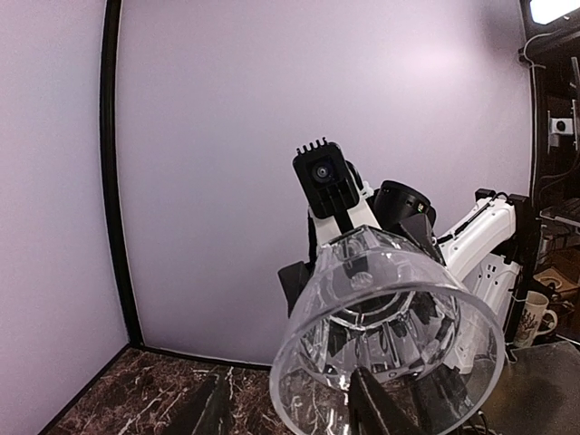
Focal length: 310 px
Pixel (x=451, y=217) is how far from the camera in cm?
around 60.5 centimeters

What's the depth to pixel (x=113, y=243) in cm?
around 72.2 centimeters

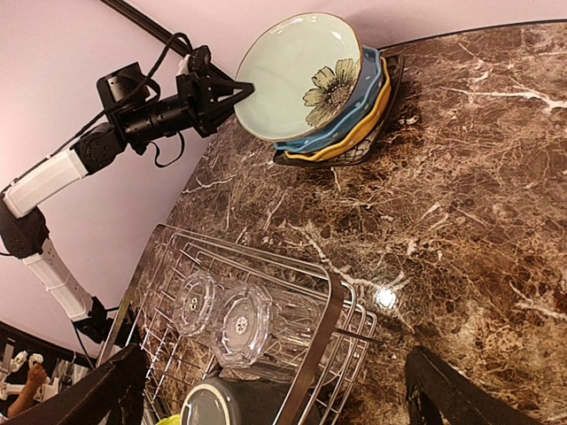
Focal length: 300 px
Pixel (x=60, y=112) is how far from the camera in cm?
around 65.8 centimeters

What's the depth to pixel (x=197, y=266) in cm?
around 55.9 centimeters

